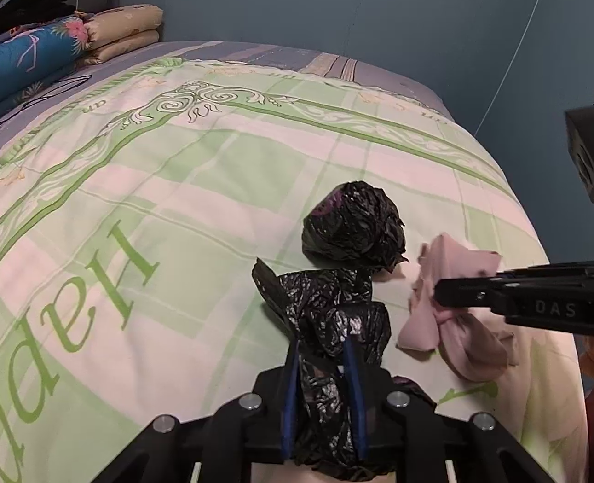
Question: Range to point (524, 214)? Tell me briefly.
Answer: Close to 13.1 inches.

Question: Range to point (152, 127)? Tell me briefly.
Answer: Close to 13.7 inches.

Question: Range to point (353, 253)? Tell me briefly.
Answer: Close to 7.7 inches.

Question: Range to point (146, 126)? Tell me briefly.
Answer: Close to 13.7 inches.

Question: Range to point (424, 417)? Tell me briefly.
Answer: Close to 2.4 inches.

